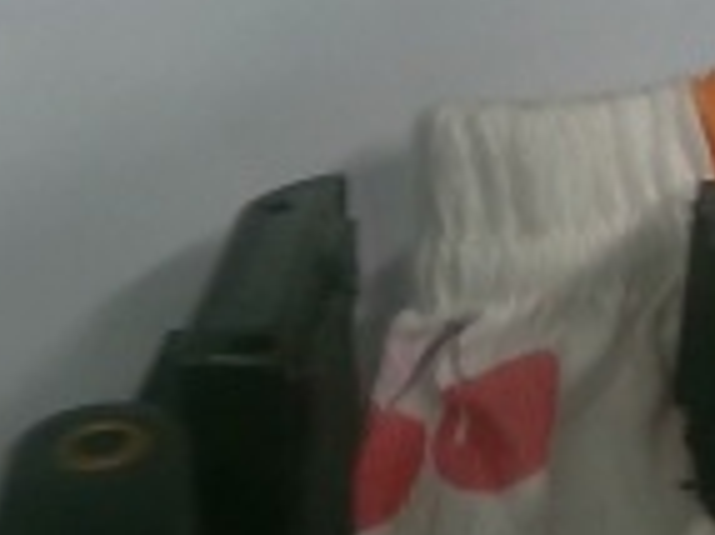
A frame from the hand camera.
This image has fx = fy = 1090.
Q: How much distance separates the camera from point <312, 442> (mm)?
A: 75 mm, roughly.
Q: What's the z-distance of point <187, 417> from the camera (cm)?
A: Around 7.2 cm.
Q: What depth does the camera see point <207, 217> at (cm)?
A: About 11.4 cm from the camera.
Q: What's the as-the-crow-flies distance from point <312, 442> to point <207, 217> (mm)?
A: Around 44 mm.
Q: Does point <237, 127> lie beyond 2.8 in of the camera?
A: Yes
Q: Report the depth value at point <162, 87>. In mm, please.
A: I'd estimate 121 mm.
